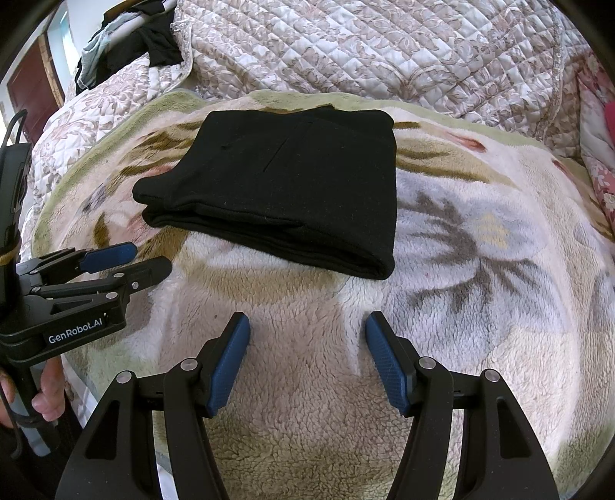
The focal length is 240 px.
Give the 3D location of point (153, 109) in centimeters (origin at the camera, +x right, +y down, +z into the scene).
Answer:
(-29.9, -28.9, 32.3)

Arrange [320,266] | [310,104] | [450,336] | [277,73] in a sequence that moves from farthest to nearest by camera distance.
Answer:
[277,73] > [310,104] > [320,266] > [450,336]

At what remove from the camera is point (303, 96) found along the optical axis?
1.078 ft

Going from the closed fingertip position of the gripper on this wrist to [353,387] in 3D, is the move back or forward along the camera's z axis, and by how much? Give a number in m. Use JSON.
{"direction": "back", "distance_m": 0.036}

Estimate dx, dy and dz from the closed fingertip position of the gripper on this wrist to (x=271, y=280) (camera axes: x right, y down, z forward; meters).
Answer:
(-0.021, -0.023, 0.006)

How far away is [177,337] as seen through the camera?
11.2 centimetres

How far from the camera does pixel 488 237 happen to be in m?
0.134

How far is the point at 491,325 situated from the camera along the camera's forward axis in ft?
0.320

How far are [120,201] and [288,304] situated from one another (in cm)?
25.3

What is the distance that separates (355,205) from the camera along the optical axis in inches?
5.21

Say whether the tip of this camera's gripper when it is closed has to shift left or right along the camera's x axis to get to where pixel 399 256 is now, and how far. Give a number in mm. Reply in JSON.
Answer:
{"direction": "right", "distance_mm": 56}

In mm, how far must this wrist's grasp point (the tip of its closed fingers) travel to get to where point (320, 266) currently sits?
32

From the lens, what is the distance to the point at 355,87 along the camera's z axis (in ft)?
1.057

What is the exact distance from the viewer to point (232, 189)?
143 mm

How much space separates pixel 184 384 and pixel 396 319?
0.101 meters

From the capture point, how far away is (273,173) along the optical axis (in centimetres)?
15.0

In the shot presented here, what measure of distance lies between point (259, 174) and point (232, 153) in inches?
1.77

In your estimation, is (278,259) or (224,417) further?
(278,259)

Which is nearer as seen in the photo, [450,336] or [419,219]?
[450,336]

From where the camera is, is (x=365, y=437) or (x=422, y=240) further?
(x=422, y=240)

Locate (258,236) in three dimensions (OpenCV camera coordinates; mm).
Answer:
(-29, -12, 142)

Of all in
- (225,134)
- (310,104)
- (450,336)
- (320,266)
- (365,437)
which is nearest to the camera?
(365,437)

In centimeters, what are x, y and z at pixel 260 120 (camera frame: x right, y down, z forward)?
(-4.6, -13.6, 20.4)

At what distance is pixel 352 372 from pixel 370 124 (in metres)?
0.213

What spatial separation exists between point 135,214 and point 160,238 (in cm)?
8.3

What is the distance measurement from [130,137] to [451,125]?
53.8 centimetres

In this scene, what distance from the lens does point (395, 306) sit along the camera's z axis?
117mm
